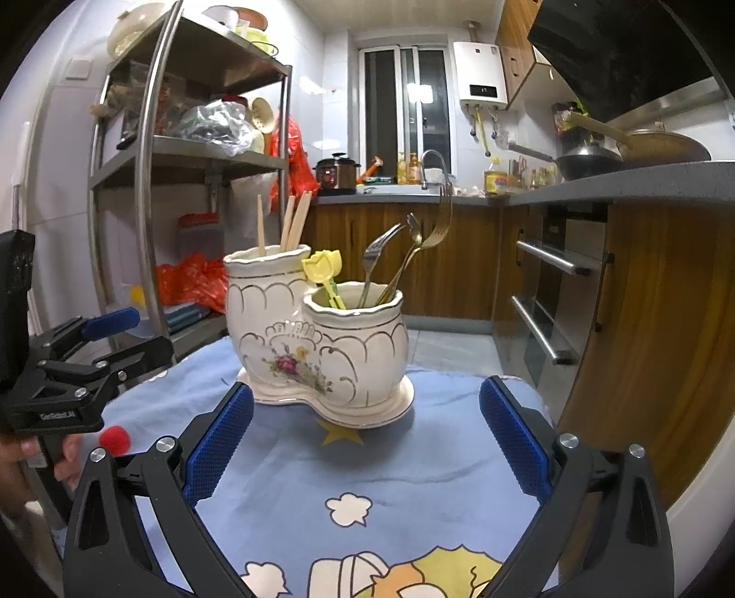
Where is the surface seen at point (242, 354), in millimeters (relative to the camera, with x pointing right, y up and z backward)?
(-112, -45, -232)

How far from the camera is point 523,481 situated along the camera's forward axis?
65 mm

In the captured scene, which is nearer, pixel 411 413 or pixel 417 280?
pixel 411 413

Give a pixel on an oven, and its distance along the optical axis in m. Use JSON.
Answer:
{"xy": [551, 304], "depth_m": 0.659}

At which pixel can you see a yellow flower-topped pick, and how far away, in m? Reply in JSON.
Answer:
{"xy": [324, 272], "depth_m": 0.235}

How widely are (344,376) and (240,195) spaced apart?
38.06 inches

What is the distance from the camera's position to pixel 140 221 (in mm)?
385

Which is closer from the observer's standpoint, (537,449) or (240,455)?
(537,449)

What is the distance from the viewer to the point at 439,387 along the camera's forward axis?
28.6 cm

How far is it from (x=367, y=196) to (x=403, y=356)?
1.405 metres

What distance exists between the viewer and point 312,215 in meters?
1.600

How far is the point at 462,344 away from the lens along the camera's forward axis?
1459 millimetres

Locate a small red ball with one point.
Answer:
(115, 439)

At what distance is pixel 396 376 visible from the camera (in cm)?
21.8

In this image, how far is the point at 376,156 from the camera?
2.021 meters

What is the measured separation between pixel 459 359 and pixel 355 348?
4.056ft

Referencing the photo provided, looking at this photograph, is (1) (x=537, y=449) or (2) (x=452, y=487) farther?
(2) (x=452, y=487)

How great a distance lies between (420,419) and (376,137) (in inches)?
88.29

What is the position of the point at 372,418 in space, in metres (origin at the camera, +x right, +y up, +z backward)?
(0.003, -0.093, -0.218)

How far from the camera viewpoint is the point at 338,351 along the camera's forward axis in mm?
198
